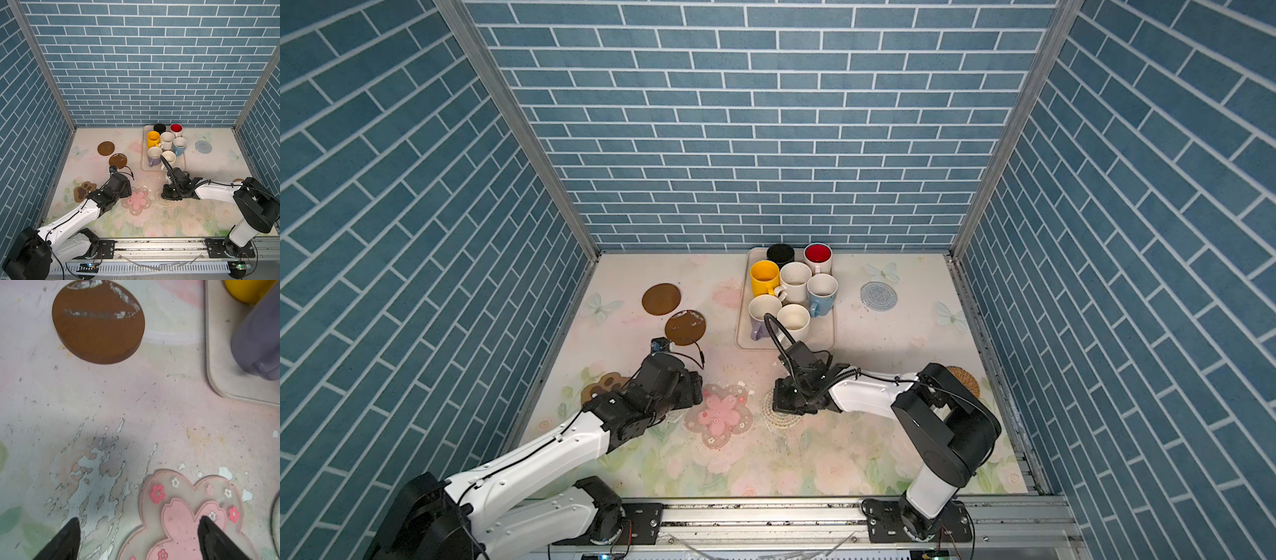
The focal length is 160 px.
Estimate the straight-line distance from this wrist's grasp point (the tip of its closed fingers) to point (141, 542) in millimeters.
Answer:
77

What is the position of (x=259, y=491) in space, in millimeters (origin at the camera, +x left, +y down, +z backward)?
(-146, 82, -187)

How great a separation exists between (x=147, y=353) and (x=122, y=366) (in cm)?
3.9

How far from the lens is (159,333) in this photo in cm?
22.5

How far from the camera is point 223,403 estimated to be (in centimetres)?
21.2

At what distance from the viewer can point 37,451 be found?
0.15 metres

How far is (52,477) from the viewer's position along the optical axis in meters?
0.15

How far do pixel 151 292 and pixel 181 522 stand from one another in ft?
0.94

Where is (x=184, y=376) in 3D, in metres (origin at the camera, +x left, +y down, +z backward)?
(-0.059, -0.052, -0.212)

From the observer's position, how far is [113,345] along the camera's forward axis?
7.62 inches

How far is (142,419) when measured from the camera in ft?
0.61

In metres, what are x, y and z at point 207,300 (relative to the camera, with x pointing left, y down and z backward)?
(-0.100, -0.165, -0.249)

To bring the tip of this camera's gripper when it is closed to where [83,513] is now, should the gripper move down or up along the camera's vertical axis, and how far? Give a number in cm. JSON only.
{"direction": "down", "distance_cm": 2.5}

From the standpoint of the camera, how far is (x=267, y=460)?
20.1cm

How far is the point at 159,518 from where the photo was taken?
6.10 inches

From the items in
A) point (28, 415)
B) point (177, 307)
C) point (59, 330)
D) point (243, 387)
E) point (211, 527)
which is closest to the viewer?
point (211, 527)

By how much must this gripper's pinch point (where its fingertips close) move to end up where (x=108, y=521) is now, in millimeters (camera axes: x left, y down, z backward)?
(29, 34, -55)

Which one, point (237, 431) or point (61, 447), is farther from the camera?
point (237, 431)

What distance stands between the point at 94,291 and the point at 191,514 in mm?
274

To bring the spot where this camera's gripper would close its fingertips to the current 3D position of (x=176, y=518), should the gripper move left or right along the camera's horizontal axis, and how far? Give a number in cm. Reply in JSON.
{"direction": "right", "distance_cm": 3.9}

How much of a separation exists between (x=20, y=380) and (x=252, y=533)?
0.987ft

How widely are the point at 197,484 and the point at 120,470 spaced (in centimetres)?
8.8

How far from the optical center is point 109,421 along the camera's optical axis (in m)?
0.18

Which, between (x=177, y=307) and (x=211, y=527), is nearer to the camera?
(x=211, y=527)

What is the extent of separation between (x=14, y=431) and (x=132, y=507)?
0.451 ft

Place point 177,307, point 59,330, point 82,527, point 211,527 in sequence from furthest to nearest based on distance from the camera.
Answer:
point 177,307 > point 59,330 > point 82,527 > point 211,527

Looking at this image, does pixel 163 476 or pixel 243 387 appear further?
pixel 243 387
